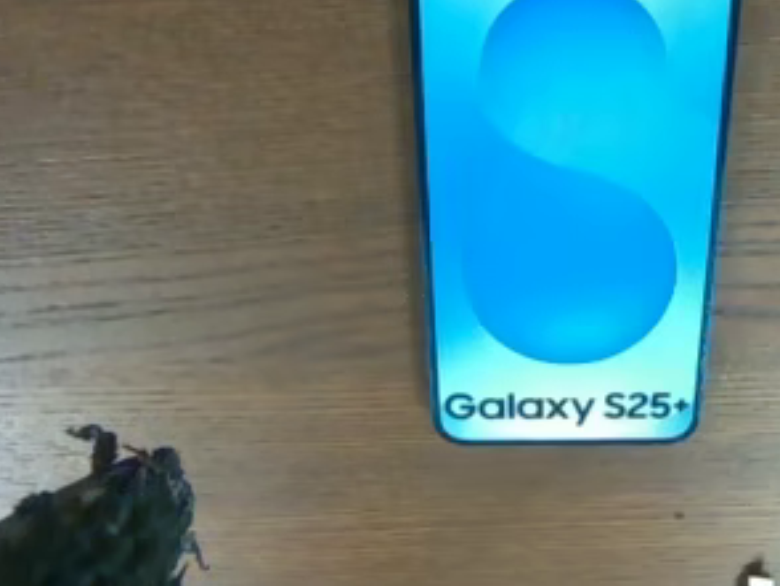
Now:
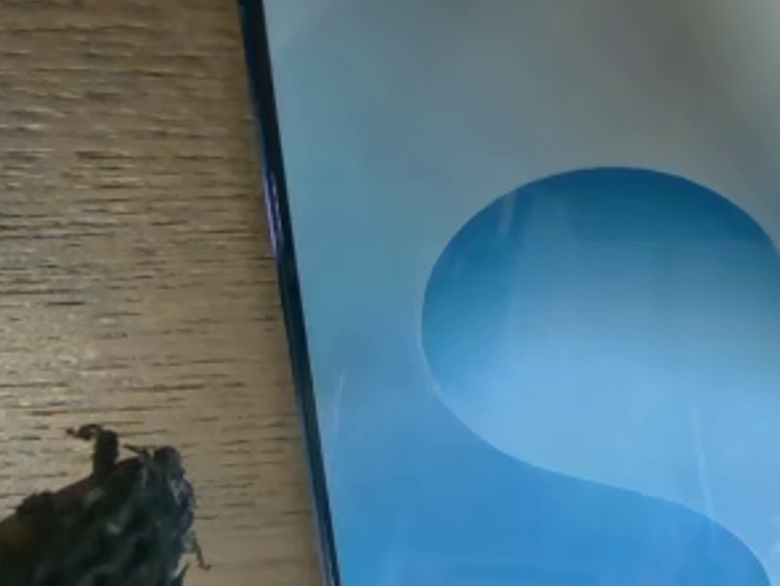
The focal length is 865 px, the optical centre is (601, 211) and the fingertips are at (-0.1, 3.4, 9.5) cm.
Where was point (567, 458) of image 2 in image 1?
[556, 151]
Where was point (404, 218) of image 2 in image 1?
[474, 10]
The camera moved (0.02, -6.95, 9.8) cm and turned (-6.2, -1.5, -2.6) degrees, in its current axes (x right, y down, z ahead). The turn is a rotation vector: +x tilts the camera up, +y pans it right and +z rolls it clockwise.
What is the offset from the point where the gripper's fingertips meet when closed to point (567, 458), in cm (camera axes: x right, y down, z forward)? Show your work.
Match in image 1: (556, 151)
Lens distortion: small
With the camera's turn undone = (556, 151) rotated by (6.2, 1.5, 2.6) degrees = (583, 54)
Disparity in y = 54 - 458 = -404 px
Pixels from centre = 54 - 211 = -157 px
Depth = (focal length * move down - pixels from centre * move ahead) / disparity = (865 * (-6.95) - (-157) * 9.8) / (-404) = (-6011.75 - (-1538.6)) / (-404) = -4473.15 / (-404) = 11.1 cm
Right of the camera = (x - centre x) * depth / focal length = (567 - 601) * 11.1 / 865 = -0.4 cm
Down from the camera = (y - centre y) * depth / focal length = (458 - 211) * 11.1 / 865 = 3.2 cm
From the fingertips = (right, down, depth) - fingertips = (-0.4, 3.2, 11.1) - (-0.1, 3.4, 9.5) = (-0.3, -0.2, 1.6) cm
Is that point where the fingertips would close? maybe
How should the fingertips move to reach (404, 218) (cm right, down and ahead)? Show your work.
Match in image 1: (474, 10)
Lens distortion: small
With the camera's turn undone = (474, 10) rotated by (6.2, 1.5, 2.6) degrees = (505, -96)
Disparity in y = -96 - 218 = -314 px
Pixels from centre = -96 - 211 = -307 px
Depth = (focal length * move down - pixels from centre * move ahead) / disparity = (865 * (-6.95) - (-307) * 9.8) / (-314) = (-6011.75 - (-3008.6)) / (-314) = -3003.15 / (-314) = 9.6 cm
Right of the camera = (x - centre x) * depth / focal length = (404 - 601) * 9.6 / 865 = -2.2 cm
Down from the camera = (y - centre y) * depth / focal length = (218 - 211) * 9.6 / 865 = 0.1 cm
From the fingertips = (right, down, depth) - fingertips = (-2.2, 0.1, 9.6) - (-0.1, 3.4, 9.5) = (-2.1, -3.3, 0.1) cm
Is that point where the fingertips would close? no
